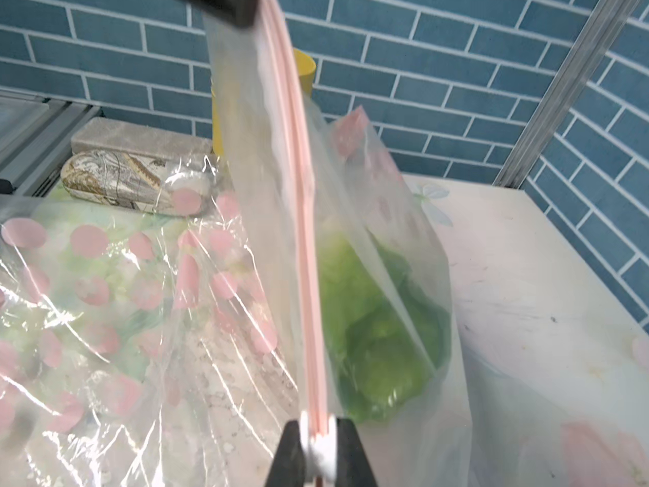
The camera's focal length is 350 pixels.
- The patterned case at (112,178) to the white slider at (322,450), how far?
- 38.9 cm
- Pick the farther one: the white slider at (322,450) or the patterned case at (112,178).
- The patterned case
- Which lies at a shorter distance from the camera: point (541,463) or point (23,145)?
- Point (541,463)
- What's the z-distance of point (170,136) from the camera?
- 45.4 cm
